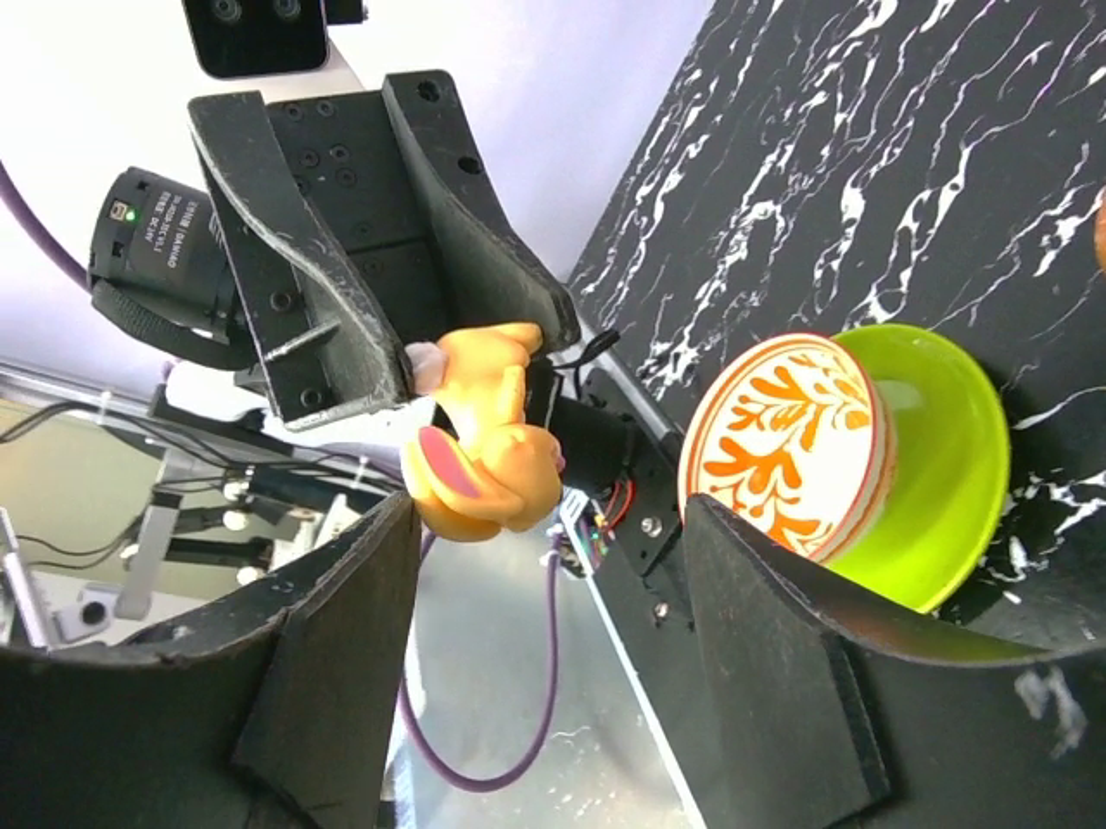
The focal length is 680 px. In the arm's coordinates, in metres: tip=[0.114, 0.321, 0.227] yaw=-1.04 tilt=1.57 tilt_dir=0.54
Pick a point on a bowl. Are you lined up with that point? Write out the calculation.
Bowl: at (788, 444)
Spot straight below the gripper: (1068, 672)
Offset right in the image: about -0.064 m
Offset up in the image: about 0.132 m
Image right, in the arm's axes = (cos(yaw), sin(yaw)) = (cos(-1.04), sin(-1.04)) = (0.506, -0.862)
Image up, in the arm's axes = (-sin(yaw), cos(yaw)) = (0.862, 0.506)
Move = offset right * image right + offset up * image up = -0.064 * (0.506, -0.862) + 0.132 * (0.862, 0.506) = (0.081, 0.122) m
Target = tip + move = (0.114, 0.321) + (0.081, 0.122) = (0.195, 0.443) m
Length of the move = sqrt(0.081^2 + 0.122^2) = 0.146 m
Lined up (within 0.02 m)? 0.146 >= 0.02, so no
